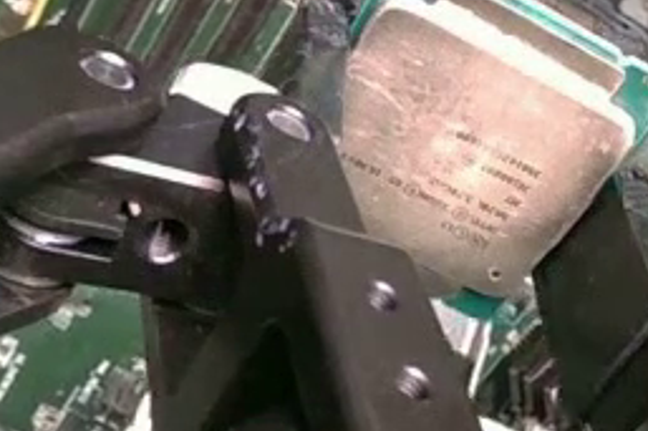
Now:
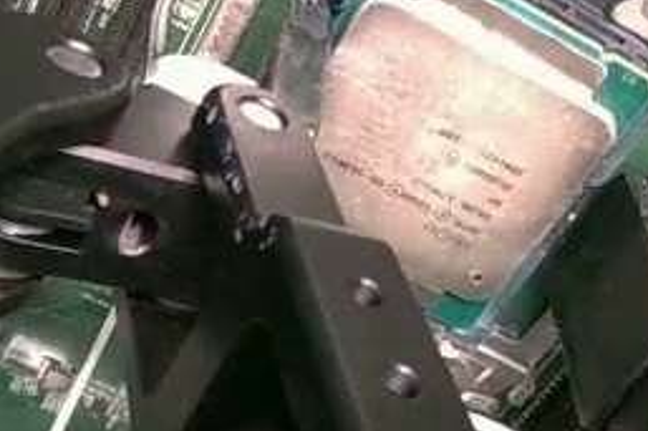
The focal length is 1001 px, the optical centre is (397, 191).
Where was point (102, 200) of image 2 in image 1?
moved
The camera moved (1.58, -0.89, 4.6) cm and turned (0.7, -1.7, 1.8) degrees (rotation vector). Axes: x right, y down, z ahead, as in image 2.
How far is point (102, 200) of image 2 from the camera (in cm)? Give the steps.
Same point in image 1: it moved, so can't triangulate
Depth by eye: about 10.3 cm
